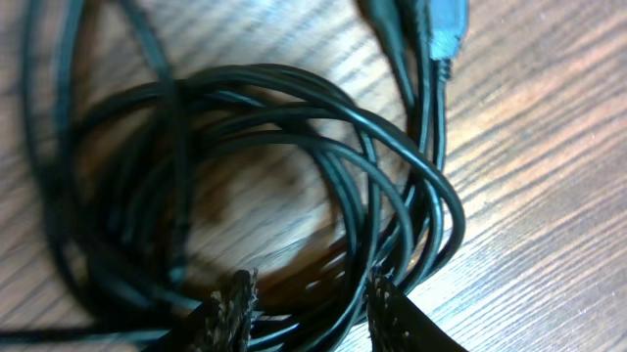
lens-to-point at (539, 76) distance ... 12 cm
lens-to-point at (426, 292) distance ... 14 cm
lens-to-point at (211, 248) distance ... 12 cm
